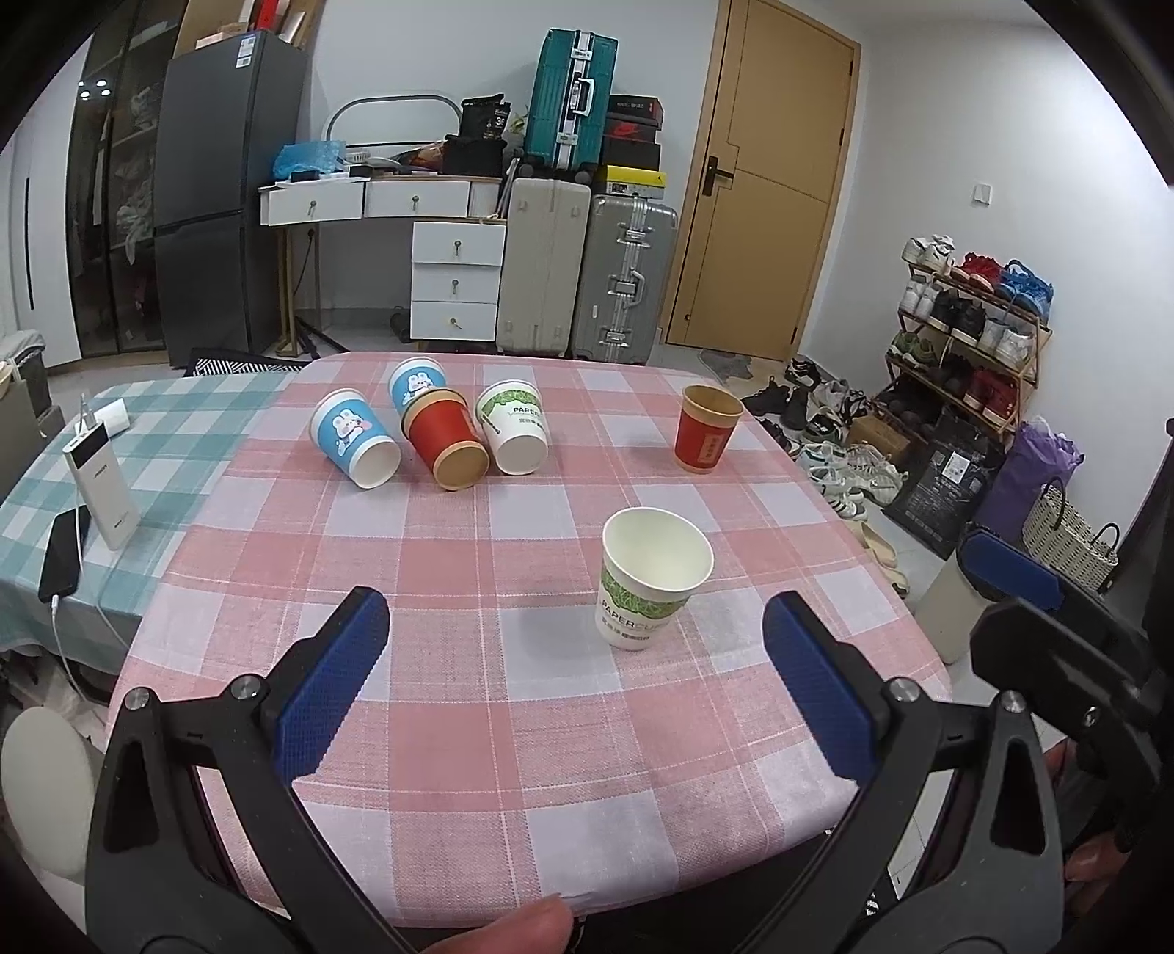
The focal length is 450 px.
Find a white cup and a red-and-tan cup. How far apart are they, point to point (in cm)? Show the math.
White cup: pixel (511, 419), depth ≈ 44.5 cm
Red-and-tan cup: pixel (698, 455), depth ≈ 50.4 cm
Offset in the image plane ≈ 20.7 cm
Depth offset = 50.4 − 44.5 = 5.9 cm
Straight-line distance = √(offset in the image plane² + depth offset²) = √(20.7² + 5.9²) = 21.5 cm
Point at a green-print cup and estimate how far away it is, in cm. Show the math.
Pixel: (658, 558)
Opposite edges: (649, 643), (661, 510)
Size in the image = √((661 − 649)² + (643 − 510)²) = 134 px
True size ≈ 9.4 cm
Distance from the camera = focal length × true size / size in the image = 450 × 9.4 / 134 = 31.6 cm
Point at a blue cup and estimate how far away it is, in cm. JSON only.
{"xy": [348, 432], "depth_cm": 38.3}
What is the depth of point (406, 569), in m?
0.34
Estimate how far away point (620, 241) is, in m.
1.60
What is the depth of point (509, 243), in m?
1.56
